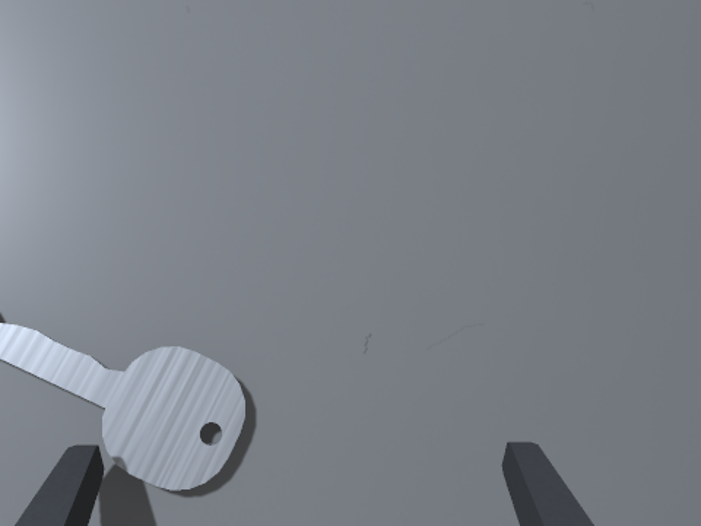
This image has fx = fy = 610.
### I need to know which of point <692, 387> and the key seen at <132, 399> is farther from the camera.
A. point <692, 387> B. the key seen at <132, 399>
A

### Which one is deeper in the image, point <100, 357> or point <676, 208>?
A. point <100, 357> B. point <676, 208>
B

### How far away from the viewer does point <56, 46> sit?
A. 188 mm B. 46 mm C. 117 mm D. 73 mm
C

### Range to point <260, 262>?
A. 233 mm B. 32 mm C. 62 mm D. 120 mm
D

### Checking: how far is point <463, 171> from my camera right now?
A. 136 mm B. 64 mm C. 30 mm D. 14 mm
A

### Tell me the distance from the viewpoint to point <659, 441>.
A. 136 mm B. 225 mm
A

